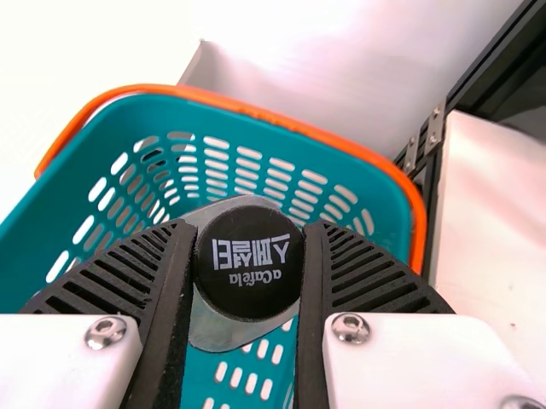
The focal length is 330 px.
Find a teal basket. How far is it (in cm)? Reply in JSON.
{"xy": [154, 157], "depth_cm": 33.7}
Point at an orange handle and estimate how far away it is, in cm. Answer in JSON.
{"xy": [188, 93], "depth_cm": 29.2}
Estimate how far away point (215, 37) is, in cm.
60.7
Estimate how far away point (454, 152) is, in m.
0.353
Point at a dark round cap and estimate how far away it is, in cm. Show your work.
Position in the image: (249, 250)
Edges: (248, 205), (248, 319)
Apparent span = 319 - 205 = 114 px
Physical span ≈ 3.8 cm
Depth = focal length × physical span / apparent span = 330 × 3.8 / 114 = 11.0 cm
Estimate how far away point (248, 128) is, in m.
0.302
